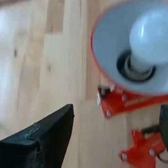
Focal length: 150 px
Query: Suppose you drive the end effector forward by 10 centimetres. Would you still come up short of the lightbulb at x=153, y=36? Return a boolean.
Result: False
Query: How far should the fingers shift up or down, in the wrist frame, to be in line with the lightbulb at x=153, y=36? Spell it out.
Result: Up: five centimetres.
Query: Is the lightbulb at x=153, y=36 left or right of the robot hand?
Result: Right.
